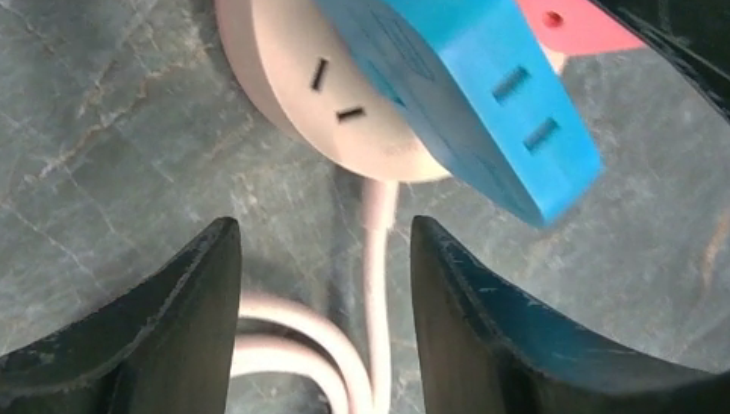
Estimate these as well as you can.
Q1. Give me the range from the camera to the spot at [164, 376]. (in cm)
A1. Its depth is about 7.8 cm.

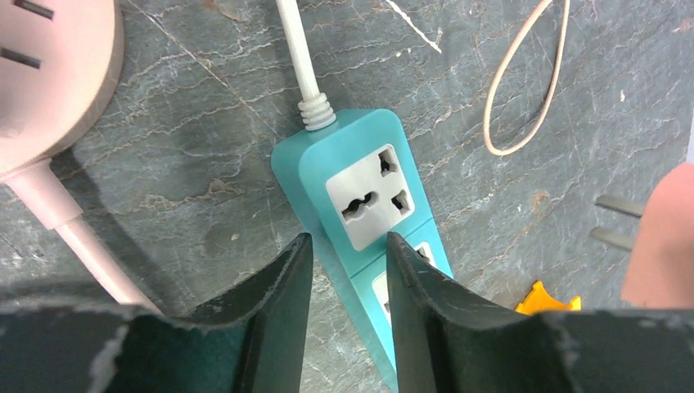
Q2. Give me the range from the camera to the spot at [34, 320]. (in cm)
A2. Its depth is about 3.3 cm.

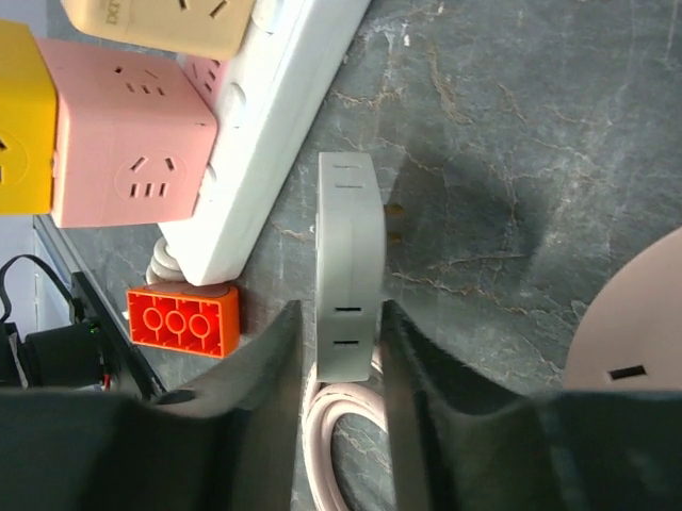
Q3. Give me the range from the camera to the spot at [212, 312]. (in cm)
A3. Its depth is about 24.8 cm.

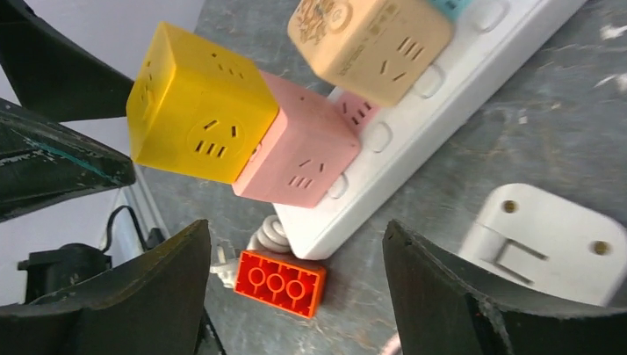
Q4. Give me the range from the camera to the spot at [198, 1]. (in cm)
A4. Its depth is about 55.9 cm.

